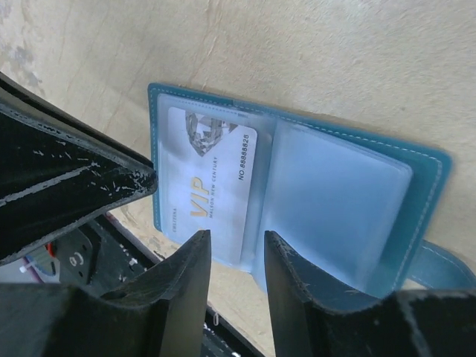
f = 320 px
Operator: left or right of the gripper, the card holder at 265,169?
a: left b: right
Robot: b
Operator: From the wrist camera, does the white credit card at 207,145 show up left or right of the gripper?
a: right b: left
Robot: b
Operator: How far is the white credit card at 207,145 from where the picture was taken?
a: 11.3 cm b: 17.2 cm
Robot: b
Operator: Find the depth of the card holder at 265,169.
a: 16.1 cm b: 7.6 cm
Robot: a
